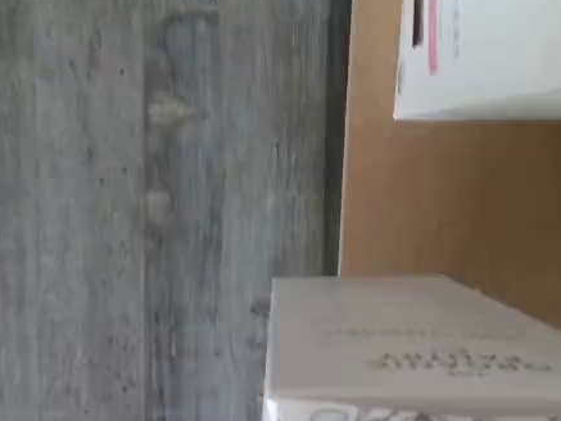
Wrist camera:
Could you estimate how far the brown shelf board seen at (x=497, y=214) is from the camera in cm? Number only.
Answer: 34.4
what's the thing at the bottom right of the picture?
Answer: a white box with printing on it
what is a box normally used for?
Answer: it's used for holding and protecting things inside it.
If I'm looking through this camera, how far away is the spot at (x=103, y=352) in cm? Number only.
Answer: 40.3
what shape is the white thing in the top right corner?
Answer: boxy, with flat sides
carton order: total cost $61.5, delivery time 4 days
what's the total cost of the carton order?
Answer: $61.5
